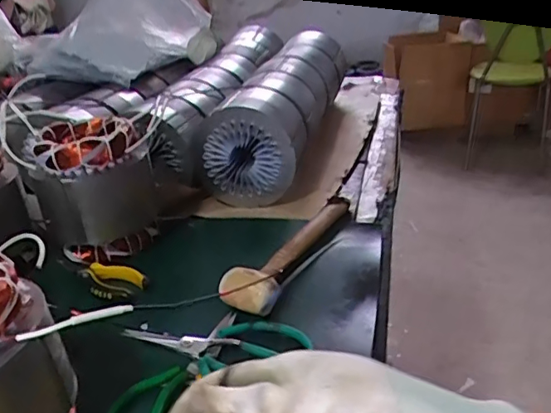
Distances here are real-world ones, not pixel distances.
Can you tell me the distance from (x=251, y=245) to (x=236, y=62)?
0.528 meters

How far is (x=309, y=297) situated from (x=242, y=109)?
0.967 ft

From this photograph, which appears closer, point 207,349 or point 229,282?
point 207,349

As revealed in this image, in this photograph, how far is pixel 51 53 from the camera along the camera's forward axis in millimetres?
1088

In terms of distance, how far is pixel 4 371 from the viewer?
0.377 metres

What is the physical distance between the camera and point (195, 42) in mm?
1214

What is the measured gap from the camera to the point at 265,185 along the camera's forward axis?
82.0 centimetres

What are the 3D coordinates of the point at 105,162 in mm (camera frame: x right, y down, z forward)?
(-212, -55, 666)

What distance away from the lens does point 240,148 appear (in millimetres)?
791

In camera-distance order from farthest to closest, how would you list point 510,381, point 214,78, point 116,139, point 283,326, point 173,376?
point 510,381
point 214,78
point 116,139
point 283,326
point 173,376

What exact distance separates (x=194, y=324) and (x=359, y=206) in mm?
346

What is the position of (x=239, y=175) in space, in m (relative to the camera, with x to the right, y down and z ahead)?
(-0.055, -0.047, 0.813)

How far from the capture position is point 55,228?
2.274ft

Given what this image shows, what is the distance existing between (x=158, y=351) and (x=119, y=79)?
66.7cm

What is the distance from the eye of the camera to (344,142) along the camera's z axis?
1016 mm

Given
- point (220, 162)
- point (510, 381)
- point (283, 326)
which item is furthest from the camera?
point (510, 381)

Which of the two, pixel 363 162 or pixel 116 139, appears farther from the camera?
pixel 363 162

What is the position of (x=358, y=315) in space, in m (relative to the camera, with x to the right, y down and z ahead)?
(0.086, 0.114, 0.566)

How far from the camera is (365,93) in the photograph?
138.2 centimetres

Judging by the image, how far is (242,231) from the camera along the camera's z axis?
2.646ft

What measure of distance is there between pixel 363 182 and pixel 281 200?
0.162 meters

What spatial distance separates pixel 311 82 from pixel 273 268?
0.508 m

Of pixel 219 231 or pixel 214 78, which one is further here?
pixel 214 78
